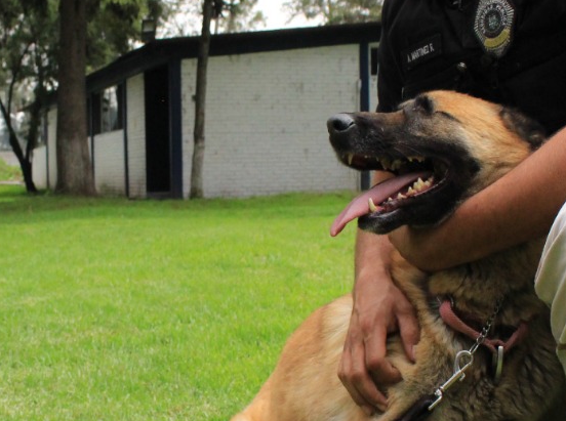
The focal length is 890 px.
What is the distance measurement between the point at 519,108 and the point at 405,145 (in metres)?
0.39

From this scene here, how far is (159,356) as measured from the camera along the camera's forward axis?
4.84 m

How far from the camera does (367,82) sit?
2205 cm

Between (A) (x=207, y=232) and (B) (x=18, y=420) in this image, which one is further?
(A) (x=207, y=232)

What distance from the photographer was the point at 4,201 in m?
21.8

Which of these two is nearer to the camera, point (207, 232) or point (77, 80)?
point (207, 232)

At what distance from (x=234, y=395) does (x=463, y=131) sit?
93.0 inches

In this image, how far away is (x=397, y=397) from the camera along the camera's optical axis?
1.99 metres

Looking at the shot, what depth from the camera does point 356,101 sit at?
71.5 feet

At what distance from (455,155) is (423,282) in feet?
1.05

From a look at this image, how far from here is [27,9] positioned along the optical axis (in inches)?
798

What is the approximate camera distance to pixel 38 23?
2836 centimetres

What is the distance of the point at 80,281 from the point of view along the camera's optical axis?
7886 millimetres

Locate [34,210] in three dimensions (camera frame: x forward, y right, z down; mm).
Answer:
(17471, -4992, 0)

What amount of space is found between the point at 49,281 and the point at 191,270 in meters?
1.32

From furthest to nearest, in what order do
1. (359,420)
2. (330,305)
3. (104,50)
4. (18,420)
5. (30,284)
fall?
(104,50) > (30,284) > (18,420) > (330,305) > (359,420)

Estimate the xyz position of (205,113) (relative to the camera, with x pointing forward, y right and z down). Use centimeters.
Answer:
(2152, -190, -236)

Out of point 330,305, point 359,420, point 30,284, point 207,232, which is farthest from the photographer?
point 207,232

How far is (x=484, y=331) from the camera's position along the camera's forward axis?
1.99 meters

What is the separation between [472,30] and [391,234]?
1.80 feet

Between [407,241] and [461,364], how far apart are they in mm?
328

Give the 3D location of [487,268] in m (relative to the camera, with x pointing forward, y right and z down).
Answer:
(2.07, 0.46, 0.13)

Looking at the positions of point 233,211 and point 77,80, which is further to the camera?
point 77,80
